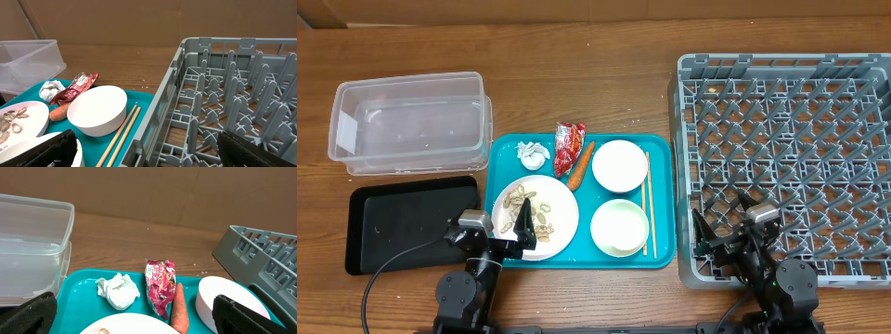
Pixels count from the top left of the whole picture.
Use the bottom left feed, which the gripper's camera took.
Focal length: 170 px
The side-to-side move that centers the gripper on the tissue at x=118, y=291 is 0.027 m to the left.
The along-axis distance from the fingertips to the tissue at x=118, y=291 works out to 0.143 m.
